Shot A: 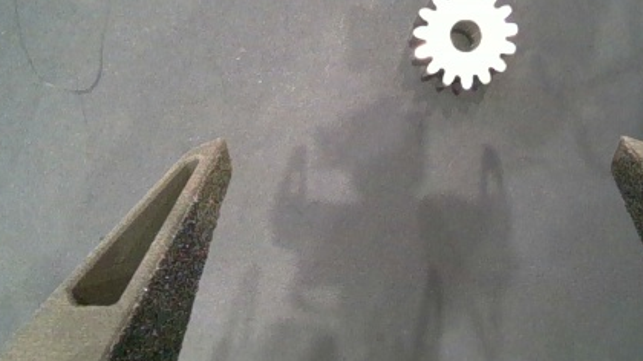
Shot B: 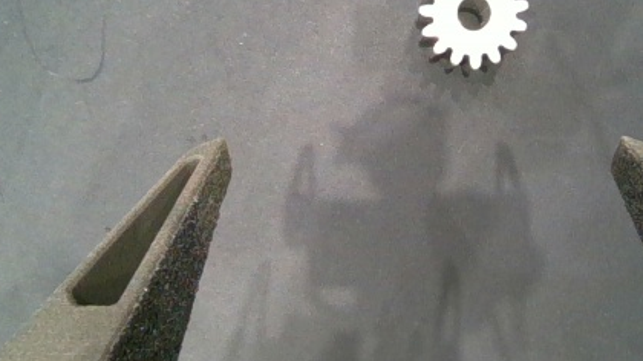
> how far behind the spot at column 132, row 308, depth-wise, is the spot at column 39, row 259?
By about 22 centimetres.
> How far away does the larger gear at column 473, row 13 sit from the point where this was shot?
24 centimetres from the camera.
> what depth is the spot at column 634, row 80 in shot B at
The camera is 24 centimetres from the spot at column 634, row 80 in shot B.
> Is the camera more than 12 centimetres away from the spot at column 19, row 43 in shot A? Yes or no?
yes
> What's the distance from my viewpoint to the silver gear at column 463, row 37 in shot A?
Roughly 26 centimetres from the viewpoint.
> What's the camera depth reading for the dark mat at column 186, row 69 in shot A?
It's roughly 28 centimetres from the lens.
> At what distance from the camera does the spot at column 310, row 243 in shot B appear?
Its depth is about 28 centimetres.
